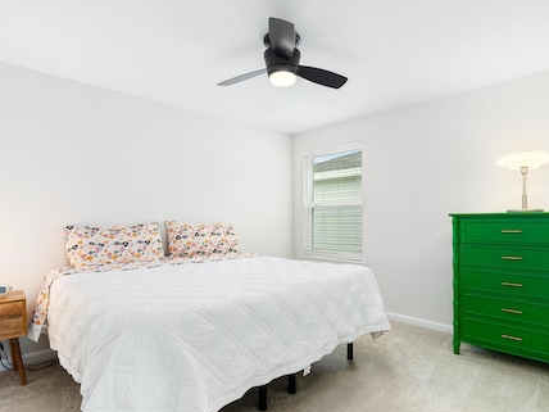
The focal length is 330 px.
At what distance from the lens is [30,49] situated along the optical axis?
2.55 m

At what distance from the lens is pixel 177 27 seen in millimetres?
2211

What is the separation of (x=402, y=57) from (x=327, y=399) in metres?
2.45

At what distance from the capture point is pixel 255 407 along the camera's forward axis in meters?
1.97

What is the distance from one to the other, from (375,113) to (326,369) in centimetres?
275

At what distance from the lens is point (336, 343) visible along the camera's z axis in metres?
2.17

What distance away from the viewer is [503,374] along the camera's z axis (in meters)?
2.26

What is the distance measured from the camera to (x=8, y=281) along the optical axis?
8.90 feet

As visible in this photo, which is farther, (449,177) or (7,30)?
(449,177)

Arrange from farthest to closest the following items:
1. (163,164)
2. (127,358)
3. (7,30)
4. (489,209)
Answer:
1. (163,164)
2. (489,209)
3. (7,30)
4. (127,358)

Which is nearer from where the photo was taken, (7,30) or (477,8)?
(477,8)

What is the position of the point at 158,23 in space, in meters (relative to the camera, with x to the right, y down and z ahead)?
(-0.71, -1.12, 2.18)

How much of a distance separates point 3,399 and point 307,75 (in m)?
2.84

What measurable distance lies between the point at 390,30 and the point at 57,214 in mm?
2942

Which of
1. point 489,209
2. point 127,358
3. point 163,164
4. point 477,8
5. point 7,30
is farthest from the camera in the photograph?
point 163,164

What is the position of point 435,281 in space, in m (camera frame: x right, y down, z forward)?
(1.62, 0.76, 3.22)

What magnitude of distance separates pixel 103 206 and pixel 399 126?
307 cm

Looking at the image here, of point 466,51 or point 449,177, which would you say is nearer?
point 466,51

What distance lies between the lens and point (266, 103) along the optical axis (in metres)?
3.52

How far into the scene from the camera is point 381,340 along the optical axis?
9.72ft

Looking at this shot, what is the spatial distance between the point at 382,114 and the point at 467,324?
2.32 meters

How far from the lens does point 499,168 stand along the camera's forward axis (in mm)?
2836

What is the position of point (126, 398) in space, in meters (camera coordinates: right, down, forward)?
(-0.56, 0.73, 1.28)
